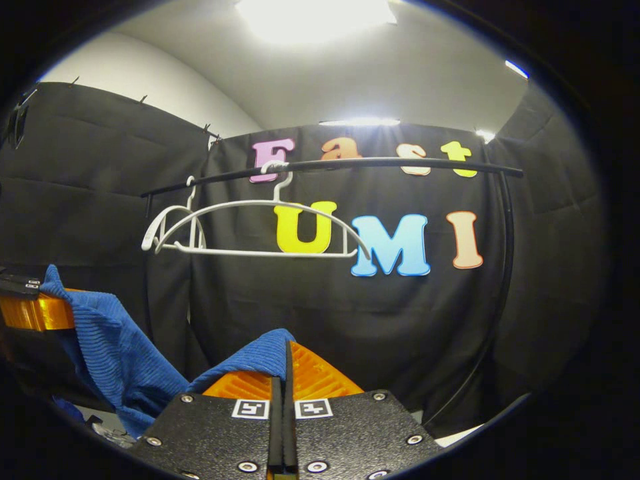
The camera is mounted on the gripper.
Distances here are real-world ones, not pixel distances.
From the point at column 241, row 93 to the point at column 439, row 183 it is 244.2 cm.
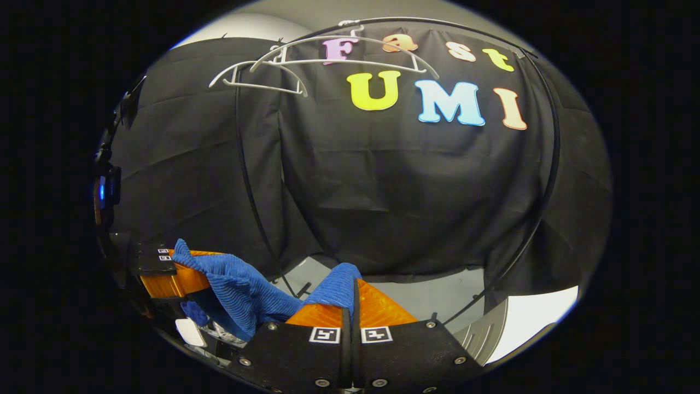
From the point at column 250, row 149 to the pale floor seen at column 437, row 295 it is 146.4 cm.
